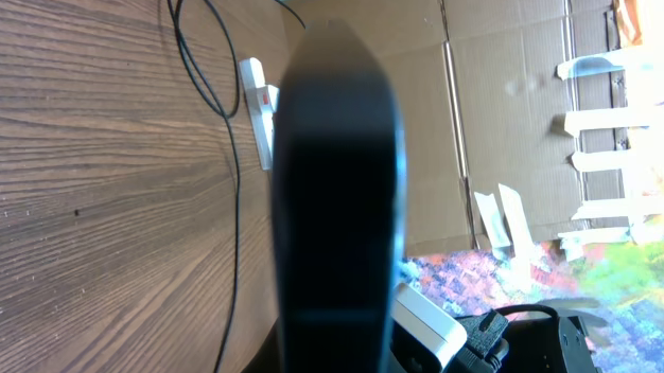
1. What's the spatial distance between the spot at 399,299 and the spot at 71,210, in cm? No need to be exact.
Best guess: 25 cm.
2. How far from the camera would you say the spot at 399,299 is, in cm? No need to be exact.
The spot at 399,299 sits about 18 cm away.
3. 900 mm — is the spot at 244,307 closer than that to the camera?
yes
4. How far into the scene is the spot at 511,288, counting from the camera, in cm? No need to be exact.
I'd say 103 cm.
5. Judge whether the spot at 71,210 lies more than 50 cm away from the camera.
no
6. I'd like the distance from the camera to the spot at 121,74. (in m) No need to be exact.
Roughly 0.33 m from the viewpoint.
